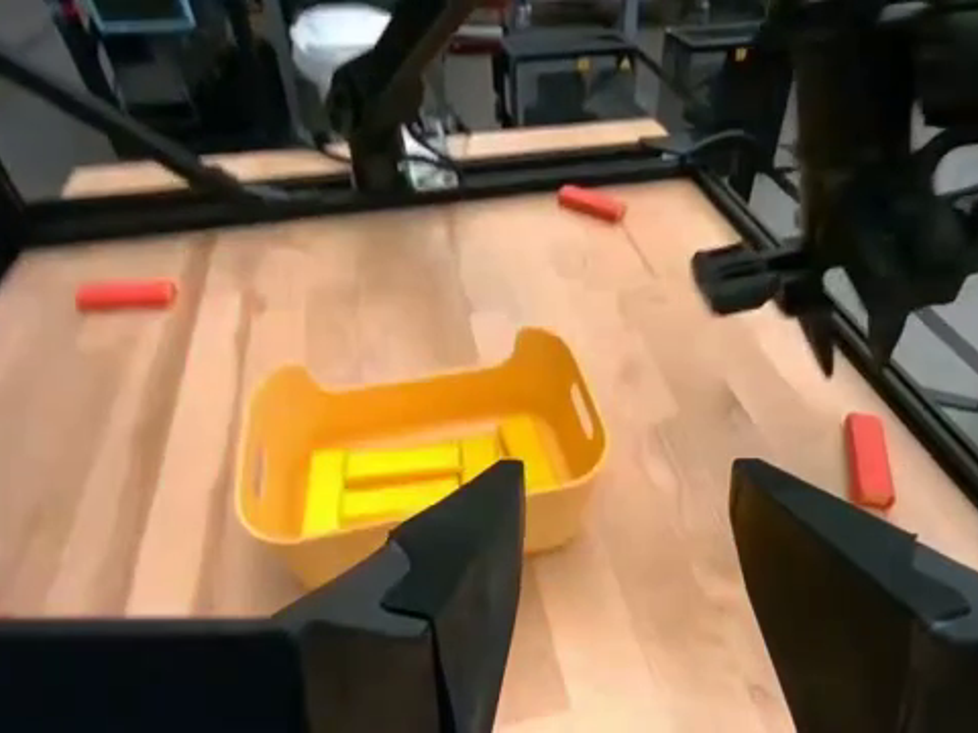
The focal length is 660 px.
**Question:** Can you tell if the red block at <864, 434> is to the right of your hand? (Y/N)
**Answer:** Y

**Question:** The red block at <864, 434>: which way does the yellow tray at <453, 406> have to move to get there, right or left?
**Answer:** right

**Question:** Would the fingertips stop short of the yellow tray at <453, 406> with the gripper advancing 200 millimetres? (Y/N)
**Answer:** Y

